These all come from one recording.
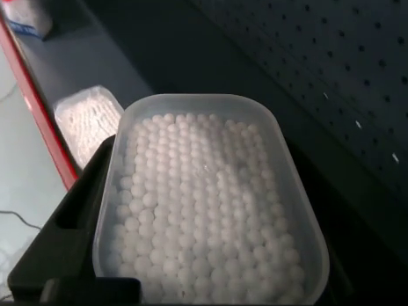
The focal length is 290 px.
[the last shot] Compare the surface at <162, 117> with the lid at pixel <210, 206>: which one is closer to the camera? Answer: The lid at pixel <210, 206>
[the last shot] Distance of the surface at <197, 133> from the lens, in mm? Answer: 111mm
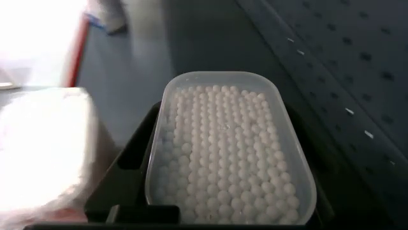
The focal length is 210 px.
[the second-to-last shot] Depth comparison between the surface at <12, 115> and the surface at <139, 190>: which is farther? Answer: The surface at <12, 115>
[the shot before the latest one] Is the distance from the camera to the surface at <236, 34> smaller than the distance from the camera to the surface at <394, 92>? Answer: No
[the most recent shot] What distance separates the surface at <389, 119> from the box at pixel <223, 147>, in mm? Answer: 160mm
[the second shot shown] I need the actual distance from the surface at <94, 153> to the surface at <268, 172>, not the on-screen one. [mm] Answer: 115mm
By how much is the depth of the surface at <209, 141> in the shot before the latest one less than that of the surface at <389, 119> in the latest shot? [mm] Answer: 60mm
